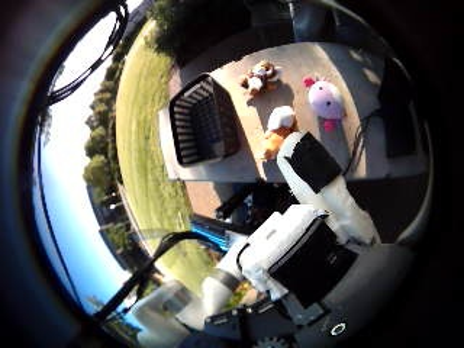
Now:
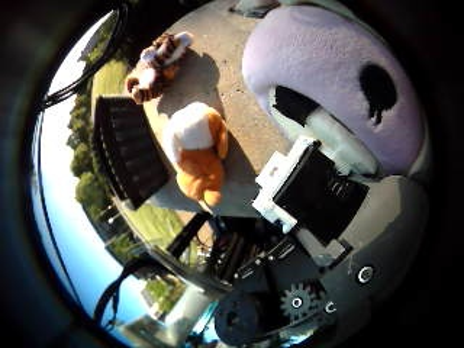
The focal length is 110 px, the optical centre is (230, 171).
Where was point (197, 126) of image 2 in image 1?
[290, 116]
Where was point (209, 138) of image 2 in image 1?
[291, 125]
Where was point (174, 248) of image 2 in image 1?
[224, 209]
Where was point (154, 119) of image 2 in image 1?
[242, 108]
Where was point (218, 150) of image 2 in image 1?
[292, 130]
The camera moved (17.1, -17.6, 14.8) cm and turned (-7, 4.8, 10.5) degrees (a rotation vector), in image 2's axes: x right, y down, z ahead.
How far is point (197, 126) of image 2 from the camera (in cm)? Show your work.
Match in image 1: (290, 116)
Lens distortion: too large to triangulate
Depth by eye ≈ 13.8 cm
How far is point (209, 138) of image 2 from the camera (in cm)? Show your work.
Match in image 1: (291, 125)
Lens distortion: too large to triangulate
Depth by eye ≈ 15.6 cm
